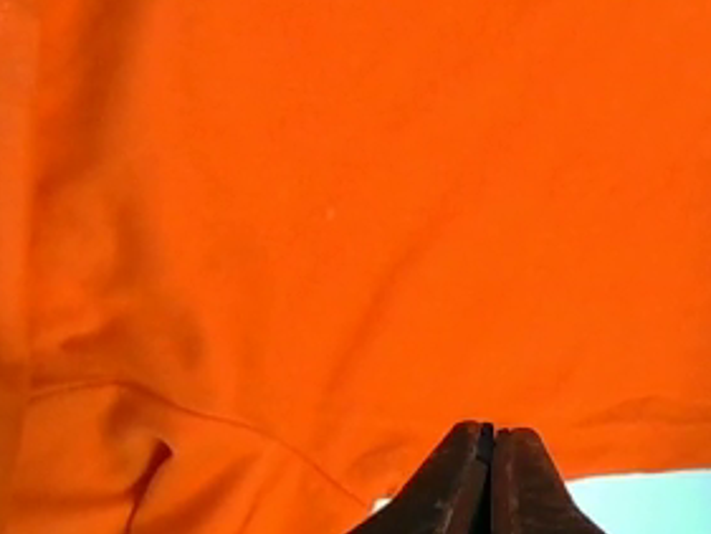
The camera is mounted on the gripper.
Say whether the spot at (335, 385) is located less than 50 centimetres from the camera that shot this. yes
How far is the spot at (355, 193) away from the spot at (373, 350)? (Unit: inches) 2.0 inches
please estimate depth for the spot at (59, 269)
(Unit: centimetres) 27.6 centimetres
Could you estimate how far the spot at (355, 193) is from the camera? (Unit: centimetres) 29.8 centimetres
